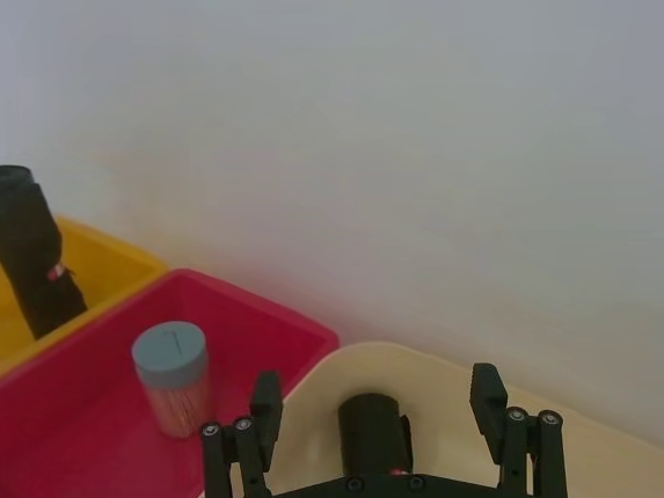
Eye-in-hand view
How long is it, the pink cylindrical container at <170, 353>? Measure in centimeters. roughly 8.8 centimeters
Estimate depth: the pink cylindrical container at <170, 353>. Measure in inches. roughly 12.4 inches
